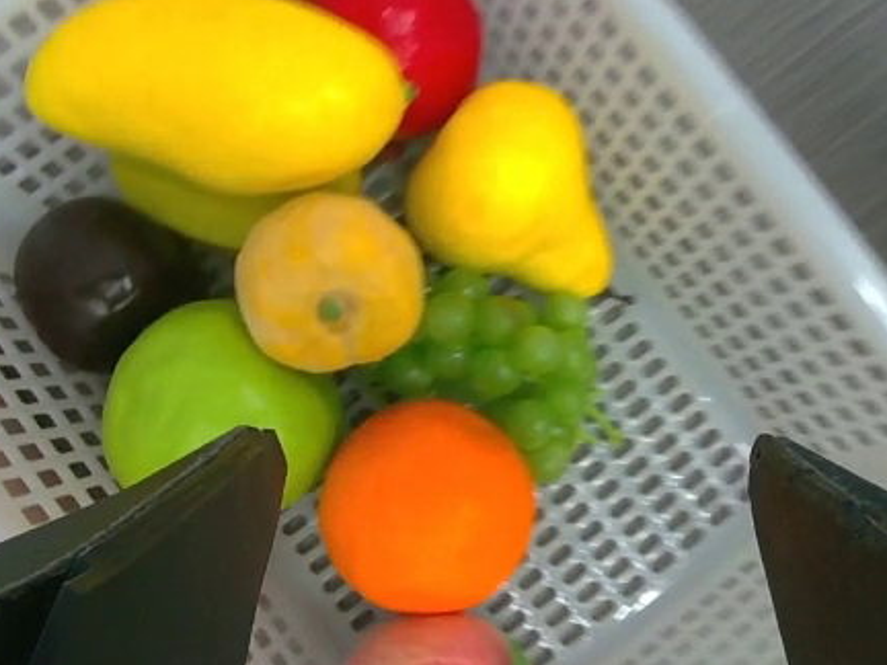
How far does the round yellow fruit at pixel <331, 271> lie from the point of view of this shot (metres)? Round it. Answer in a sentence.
The range from the camera to the round yellow fruit at pixel <331, 271> is 0.24 meters.

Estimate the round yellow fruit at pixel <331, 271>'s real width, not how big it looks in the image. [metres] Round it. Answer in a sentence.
The round yellow fruit at pixel <331, 271> has a width of 0.06 meters.

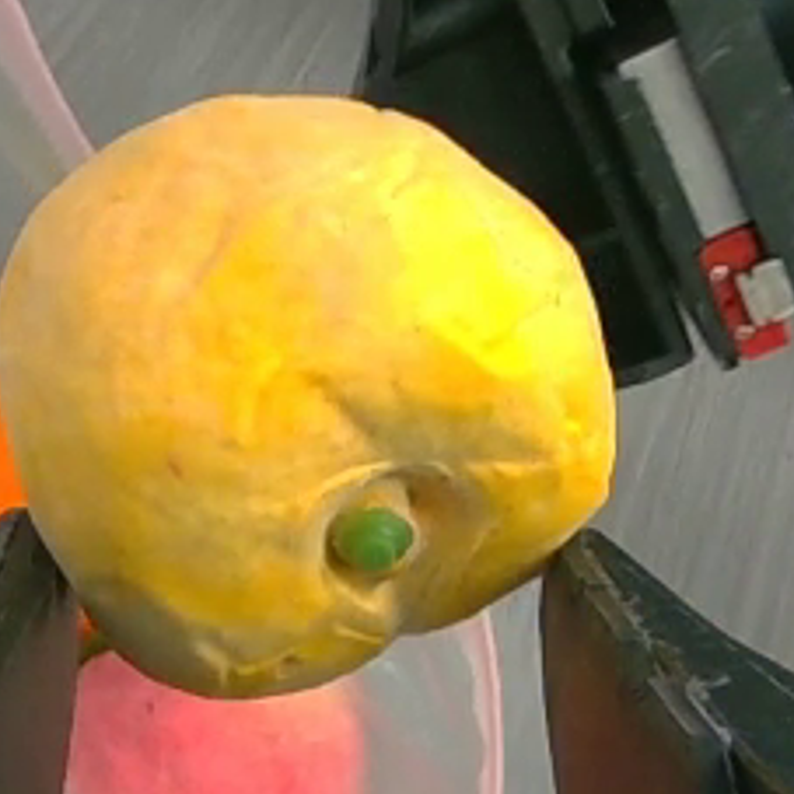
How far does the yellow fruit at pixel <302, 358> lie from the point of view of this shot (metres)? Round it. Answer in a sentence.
The range from the camera to the yellow fruit at pixel <302, 358> is 0.12 meters.

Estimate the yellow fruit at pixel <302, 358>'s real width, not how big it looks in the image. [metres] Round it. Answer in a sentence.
The yellow fruit at pixel <302, 358> has a width of 0.05 meters.

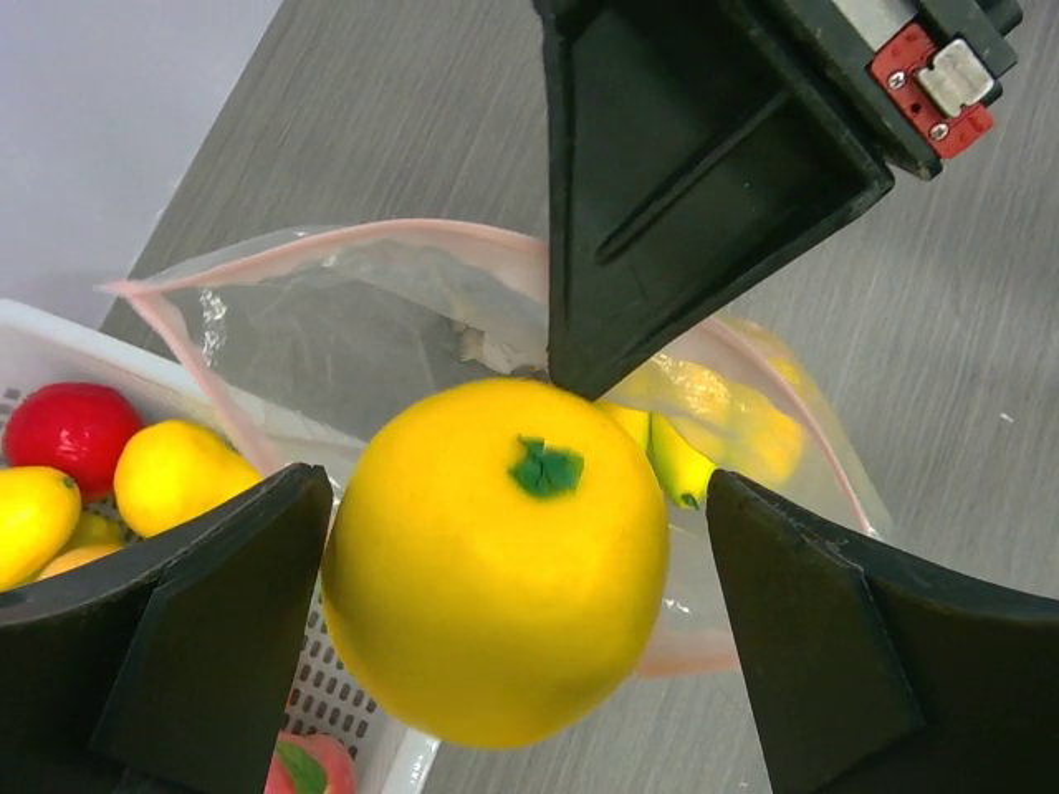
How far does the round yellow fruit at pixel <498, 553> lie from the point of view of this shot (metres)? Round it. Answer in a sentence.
The range from the camera to the round yellow fruit at pixel <498, 553> is 0.12 meters.

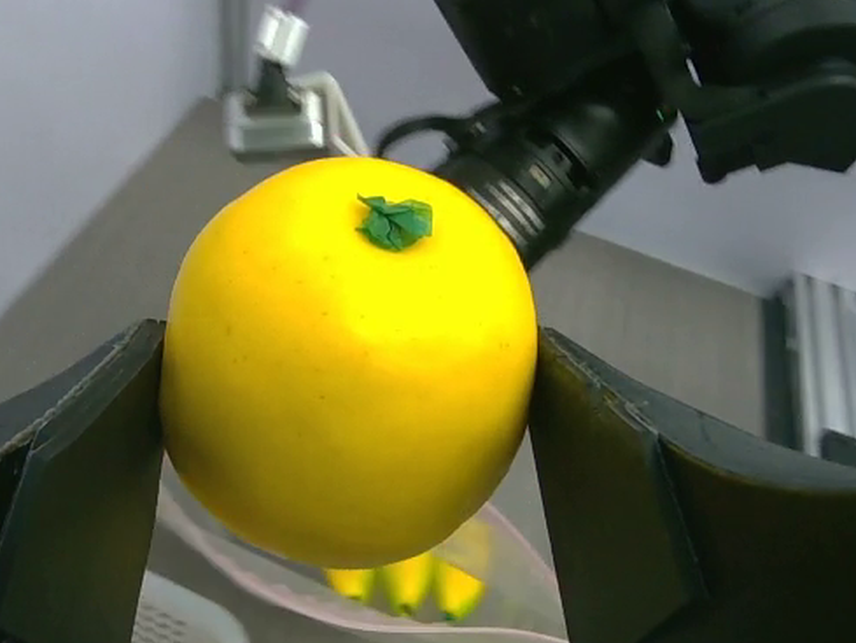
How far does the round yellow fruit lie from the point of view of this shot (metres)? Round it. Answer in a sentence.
The range from the camera to the round yellow fruit is 0.11 meters.

